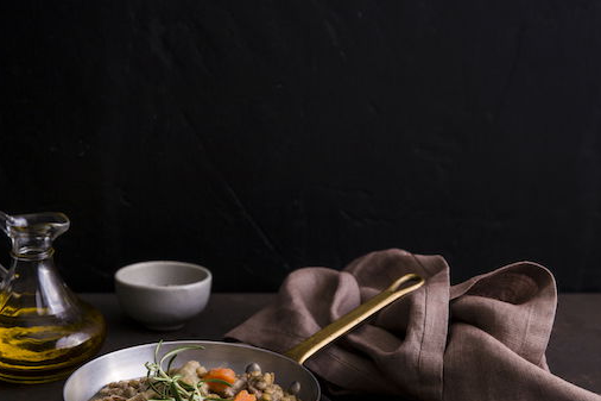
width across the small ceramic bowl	8.1 centimeters
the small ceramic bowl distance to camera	115.9 centimeters
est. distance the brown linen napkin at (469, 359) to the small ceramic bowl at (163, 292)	29.9 centimeters
